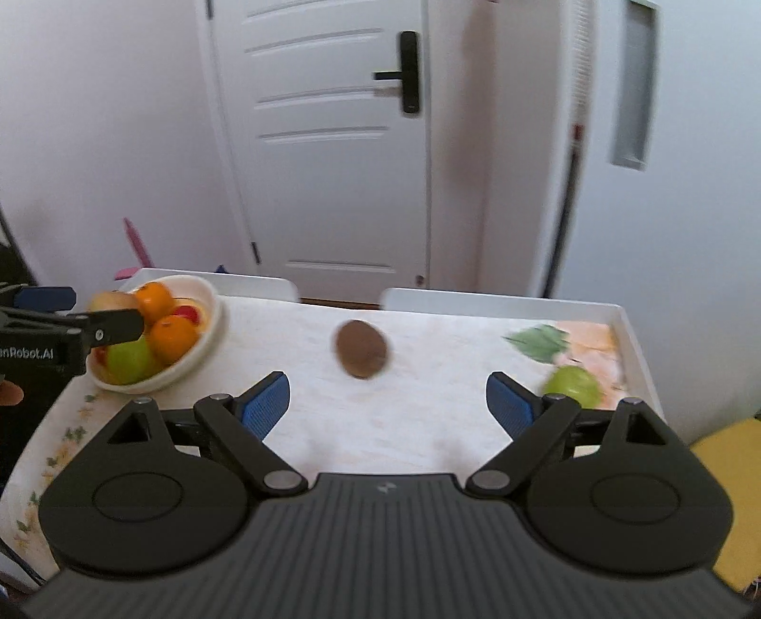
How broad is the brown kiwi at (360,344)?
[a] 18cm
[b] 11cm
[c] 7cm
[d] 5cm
d
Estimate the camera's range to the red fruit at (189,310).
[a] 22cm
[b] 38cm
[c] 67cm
b
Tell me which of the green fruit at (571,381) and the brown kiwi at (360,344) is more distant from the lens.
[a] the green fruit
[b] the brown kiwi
b
